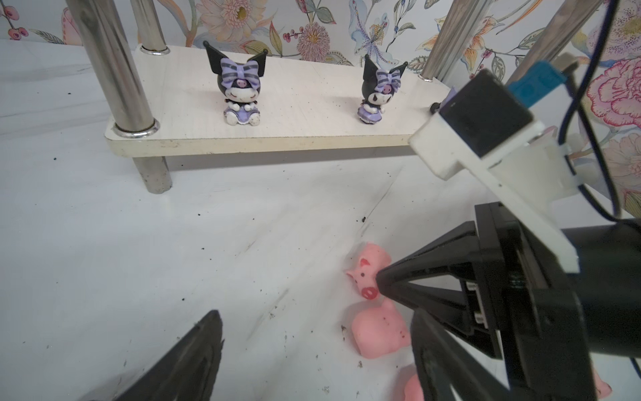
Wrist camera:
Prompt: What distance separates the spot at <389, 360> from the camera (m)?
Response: 0.175 m

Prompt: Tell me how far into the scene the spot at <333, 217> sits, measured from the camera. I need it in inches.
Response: 10.0 in

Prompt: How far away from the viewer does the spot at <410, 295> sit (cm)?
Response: 16.7 cm

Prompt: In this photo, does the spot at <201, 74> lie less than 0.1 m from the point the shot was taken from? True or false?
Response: False

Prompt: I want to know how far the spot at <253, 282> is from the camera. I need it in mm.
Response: 191 mm

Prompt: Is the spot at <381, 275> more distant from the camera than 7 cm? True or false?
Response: True

